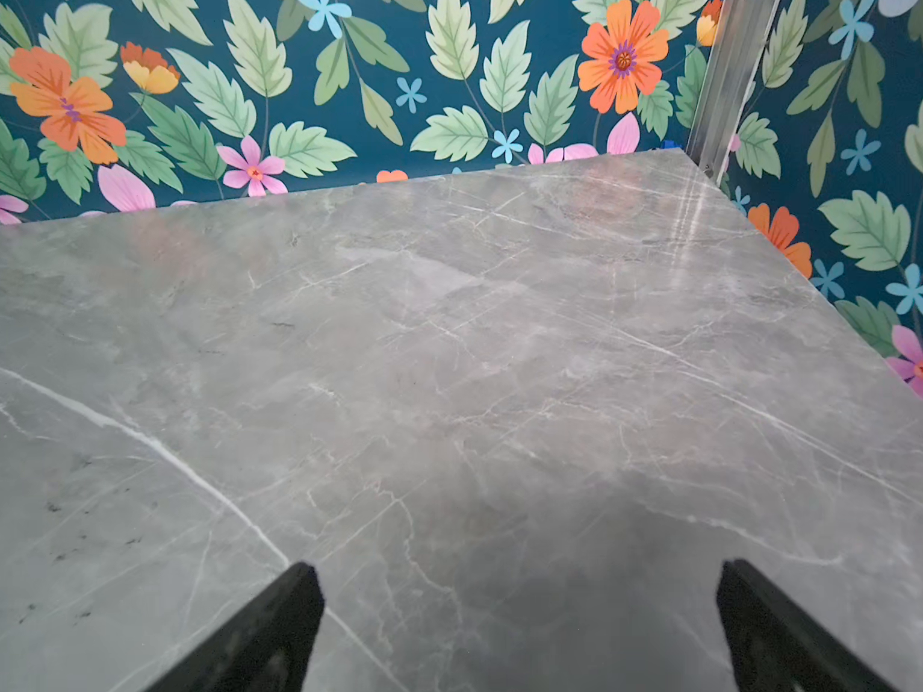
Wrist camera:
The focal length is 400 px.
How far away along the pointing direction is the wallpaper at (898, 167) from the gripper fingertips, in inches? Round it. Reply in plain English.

The forward offset of the wallpaper at (898, 167) from the gripper's fingertips along the approach axis is 9 inches.

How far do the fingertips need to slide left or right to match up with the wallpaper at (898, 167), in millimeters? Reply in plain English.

With respect to the gripper tips, the lateral displacement of the wallpaper at (898, 167) is 260 millimeters to the right.

